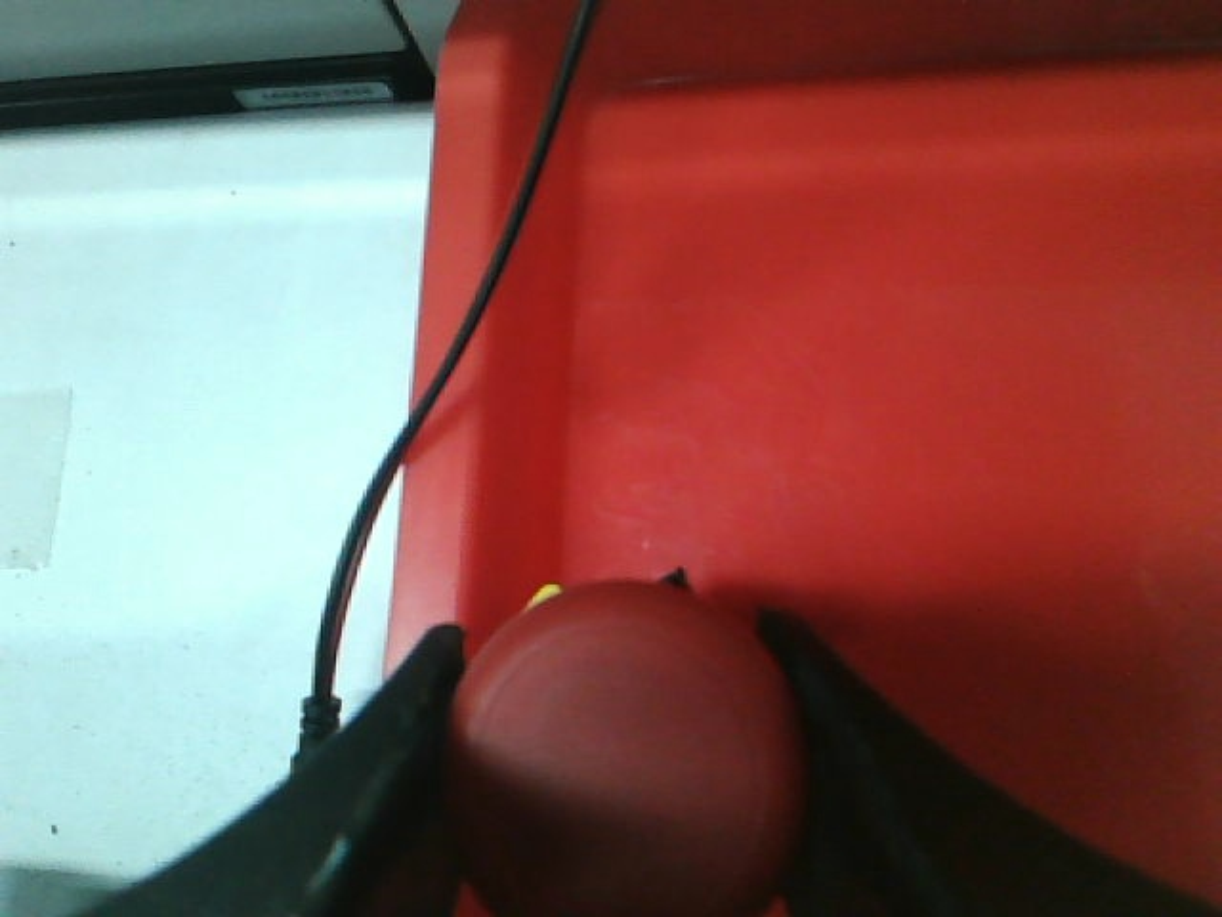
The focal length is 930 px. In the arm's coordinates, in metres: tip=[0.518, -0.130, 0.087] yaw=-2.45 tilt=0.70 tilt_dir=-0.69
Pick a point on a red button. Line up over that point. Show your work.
Red button: pixel (627, 746)
Where the gripper would land: (622, 691)
Gap right in the picture ≈ 0.005 m
Gap up in the picture ≈ -0.007 m
Picture right, in the arm's axes = (cos(yaw), sin(yaw)) = (cos(-2.45), sin(-2.45)) = (-0.770, -0.638)
Picture up, in the arm's axes = (-sin(yaw), cos(yaw)) = (0.638, -0.770)
Move = gap right × picture right + gap up × picture up = 0.005 × (-0.770, -0.638) + (-0.007) × (0.638, -0.770) = (-0.008, 0.002) m
New position = tip + move = (0.518, -0.130) + (-0.008, 0.002) = (0.510, -0.128) m
Distance to move = √((-0.008)² + 0.002²) = 0.008 m
Already lined up (within 0.02 m)? 0.008 < 0.02, so yes
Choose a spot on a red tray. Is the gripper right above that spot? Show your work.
Red tray: pixel (915, 383)
Where the gripper would land: (622, 691)
Gap right in the picture ≈ 0.051 m
Gap up in the picture ≈ 0.059 m
Picture right, in the arm's axes = (cos(yaw), sin(yaw)) = (cos(-2.45), sin(-2.45)) = (-0.770, -0.638)
Picture up, in the arm's axes = (-sin(yaw), cos(yaw)) = (0.638, -0.770)
Move = gap right × picture right + gap up × picture up = 0.051 × (-0.770, -0.638) + 0.059 × (0.638, -0.770) = (-0.002, -0.078) m
New position = tip + move = (0.518, -0.130) + (-0.002, -0.078) = (0.516, -0.208) m
Distance to move = √((-0.002)² + (-0.078)²) = 0.078 m
Lined up (within 0.02 m)? 0.078 ≥ 0.02, so no
